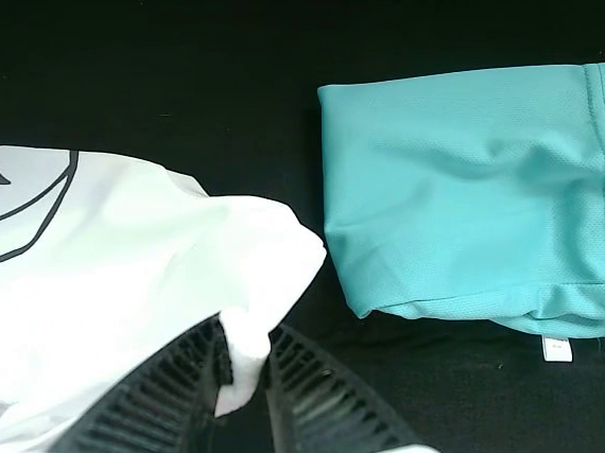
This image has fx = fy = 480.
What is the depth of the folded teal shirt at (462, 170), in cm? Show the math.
True span ≈ 13.6 cm
Endpoints: (462, 72), (462, 319)
Span in the image = 319 − 72 = 247 px
Distance = focal length × true span / span in the image = 480 × 13.6 / 247 = 26.4 cm
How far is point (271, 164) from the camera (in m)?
0.28
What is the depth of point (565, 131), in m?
0.26
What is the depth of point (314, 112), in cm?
28.8
